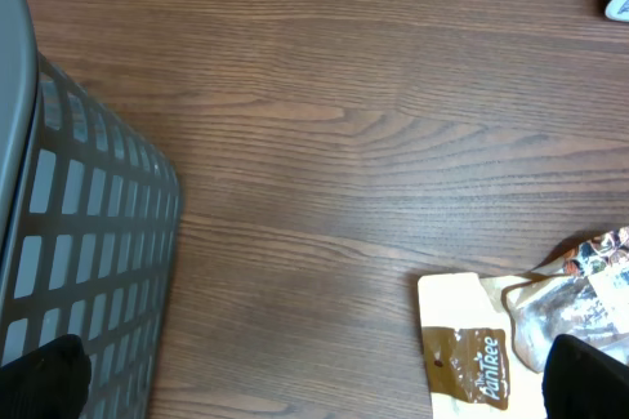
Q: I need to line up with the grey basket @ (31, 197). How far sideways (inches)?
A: Left 4.1 in.
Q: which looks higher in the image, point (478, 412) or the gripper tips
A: The gripper tips.
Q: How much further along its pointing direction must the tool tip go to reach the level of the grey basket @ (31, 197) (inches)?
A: ~3.1 in.
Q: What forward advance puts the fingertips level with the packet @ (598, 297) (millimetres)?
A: ~199 mm.
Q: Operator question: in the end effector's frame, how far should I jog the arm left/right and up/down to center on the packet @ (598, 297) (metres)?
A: Right 0.244 m / down 0.135 m.
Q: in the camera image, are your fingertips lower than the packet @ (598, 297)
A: Yes.
